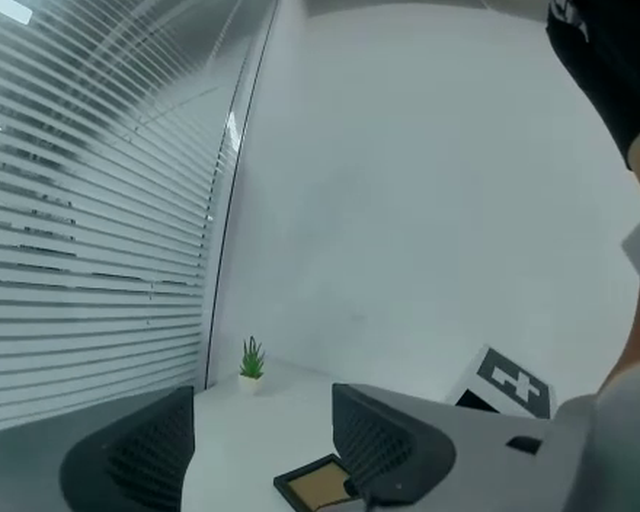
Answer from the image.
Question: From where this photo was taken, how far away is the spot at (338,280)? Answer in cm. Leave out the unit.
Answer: 69

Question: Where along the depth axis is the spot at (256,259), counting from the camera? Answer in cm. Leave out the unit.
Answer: 71

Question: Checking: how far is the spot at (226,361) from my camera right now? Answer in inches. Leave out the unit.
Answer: 20

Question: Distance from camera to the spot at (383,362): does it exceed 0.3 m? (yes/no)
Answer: yes

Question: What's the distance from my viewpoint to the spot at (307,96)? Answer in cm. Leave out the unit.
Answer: 84

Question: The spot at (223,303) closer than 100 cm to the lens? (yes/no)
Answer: yes

